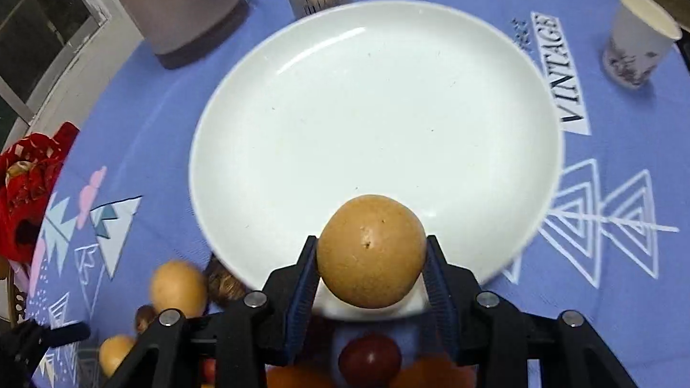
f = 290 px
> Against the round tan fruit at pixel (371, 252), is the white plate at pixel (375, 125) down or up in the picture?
up
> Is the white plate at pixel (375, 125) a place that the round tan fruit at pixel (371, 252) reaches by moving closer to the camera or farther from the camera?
farther
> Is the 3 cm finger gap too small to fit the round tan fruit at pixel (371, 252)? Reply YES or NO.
YES.
